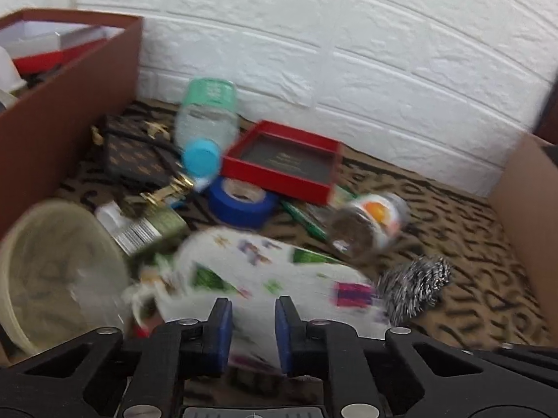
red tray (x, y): <286, 159>
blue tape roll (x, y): <242, 201>
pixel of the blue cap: <201, 159>
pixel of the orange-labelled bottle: <370, 224>
